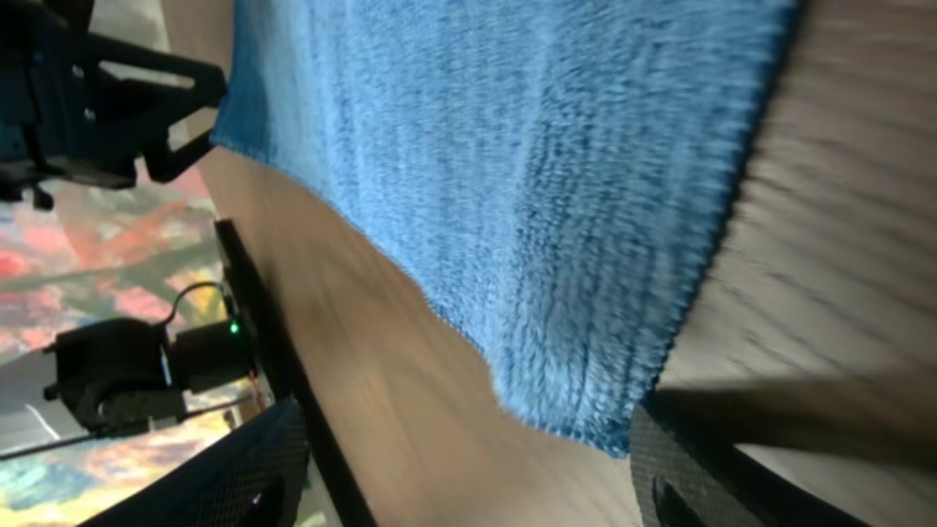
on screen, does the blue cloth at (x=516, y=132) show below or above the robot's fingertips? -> Above.
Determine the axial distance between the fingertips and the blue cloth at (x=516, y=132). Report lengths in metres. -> 0.034 m.
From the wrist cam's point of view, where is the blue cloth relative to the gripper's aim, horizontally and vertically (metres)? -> 0.011 m right, 0.054 m up.
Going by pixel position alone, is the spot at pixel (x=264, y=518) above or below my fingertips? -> Below.
